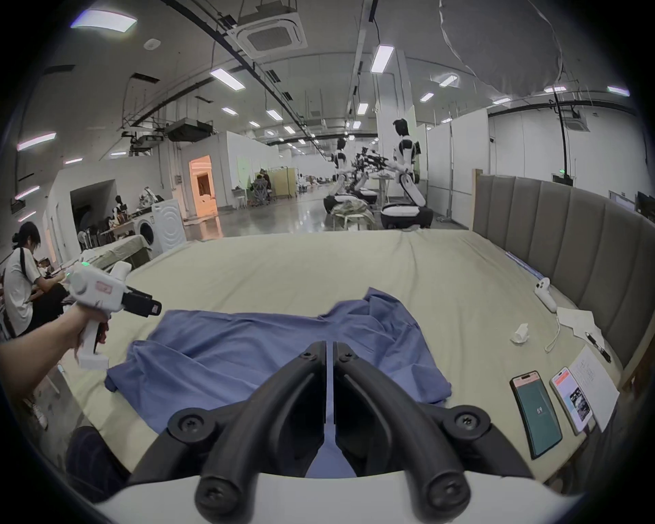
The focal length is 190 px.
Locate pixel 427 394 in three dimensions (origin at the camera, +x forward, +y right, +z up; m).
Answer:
(0.216, 0.145, -0.192)

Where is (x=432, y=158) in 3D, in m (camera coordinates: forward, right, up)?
(3.178, 2.118, 2.084)

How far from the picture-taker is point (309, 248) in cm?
83.9

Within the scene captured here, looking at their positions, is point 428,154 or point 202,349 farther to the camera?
point 428,154

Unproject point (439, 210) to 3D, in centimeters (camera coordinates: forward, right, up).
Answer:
(326.7, 216.4, 99.2)

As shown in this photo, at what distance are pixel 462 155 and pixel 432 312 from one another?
310.5cm

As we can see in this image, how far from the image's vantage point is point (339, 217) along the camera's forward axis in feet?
5.251

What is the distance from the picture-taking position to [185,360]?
275 mm

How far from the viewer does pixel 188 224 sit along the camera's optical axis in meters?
5.012

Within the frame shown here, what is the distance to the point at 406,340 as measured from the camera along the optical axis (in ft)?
1.067

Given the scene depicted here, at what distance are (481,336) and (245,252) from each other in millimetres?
909

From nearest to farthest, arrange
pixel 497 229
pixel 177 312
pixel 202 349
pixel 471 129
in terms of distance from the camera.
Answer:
pixel 202 349
pixel 177 312
pixel 497 229
pixel 471 129

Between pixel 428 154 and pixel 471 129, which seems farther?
pixel 428 154

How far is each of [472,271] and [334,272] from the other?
0.477 meters

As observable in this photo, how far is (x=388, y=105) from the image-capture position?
435.3cm

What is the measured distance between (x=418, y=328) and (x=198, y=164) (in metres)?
8.384

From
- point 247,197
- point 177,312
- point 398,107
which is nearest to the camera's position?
point 177,312

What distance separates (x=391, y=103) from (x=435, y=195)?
11.620ft

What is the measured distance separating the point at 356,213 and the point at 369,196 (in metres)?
3.463

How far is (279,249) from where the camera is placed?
854 mm

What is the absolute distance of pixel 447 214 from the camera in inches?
117.02

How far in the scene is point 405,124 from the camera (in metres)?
1.976

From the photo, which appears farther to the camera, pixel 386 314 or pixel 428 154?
pixel 428 154
